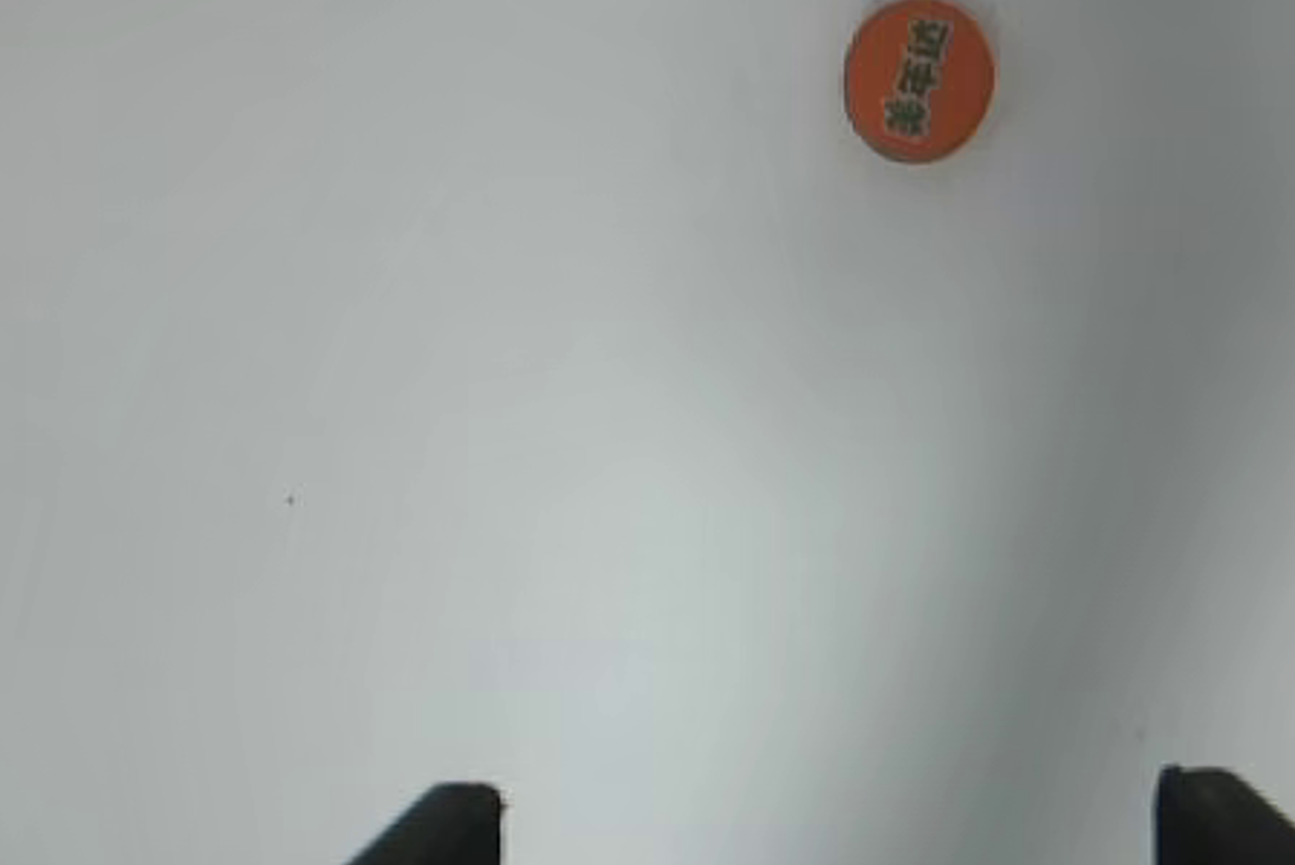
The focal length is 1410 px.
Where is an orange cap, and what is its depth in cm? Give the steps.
Location: (917, 67)
Edge pixels: (845, 79), (992, 79)
Apparent size = 992 - 845 = 147 px
Real size: about 2.7 cm
Depth = focal length * real size / apparent size = 1410 * 2.7 / 147 = 25.9 cm
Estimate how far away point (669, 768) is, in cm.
31.7
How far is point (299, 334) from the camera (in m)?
0.293
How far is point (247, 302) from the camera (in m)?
0.292
